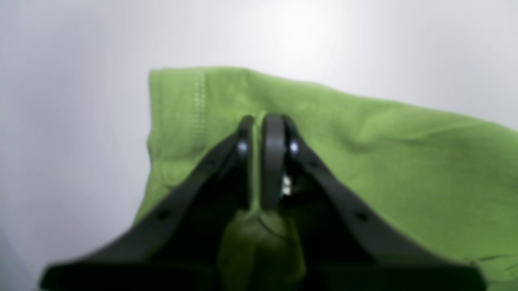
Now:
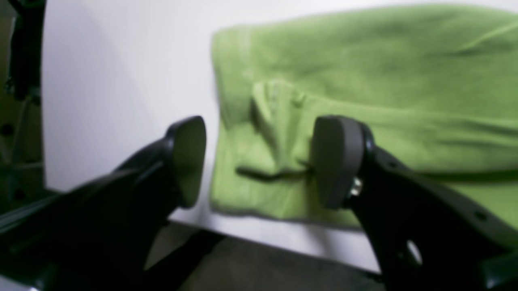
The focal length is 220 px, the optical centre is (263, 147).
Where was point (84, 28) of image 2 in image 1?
out of view
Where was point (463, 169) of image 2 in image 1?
out of view
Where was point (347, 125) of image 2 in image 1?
moved
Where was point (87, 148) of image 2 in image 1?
out of view
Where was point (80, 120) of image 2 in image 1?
out of view
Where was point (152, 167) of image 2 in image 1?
on the gripper
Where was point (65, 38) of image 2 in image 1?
out of view
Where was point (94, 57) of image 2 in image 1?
out of view
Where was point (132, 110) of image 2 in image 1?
out of view
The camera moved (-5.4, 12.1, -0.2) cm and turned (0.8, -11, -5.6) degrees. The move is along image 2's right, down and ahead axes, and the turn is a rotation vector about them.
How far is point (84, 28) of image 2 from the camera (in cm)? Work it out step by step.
Same point in image 1: out of view, so can't triangulate
Depth by eye ≈ 18.2 cm
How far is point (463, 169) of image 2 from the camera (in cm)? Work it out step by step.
Same point in image 1: out of view, so can't triangulate
Depth by eye ≈ 10.8 cm
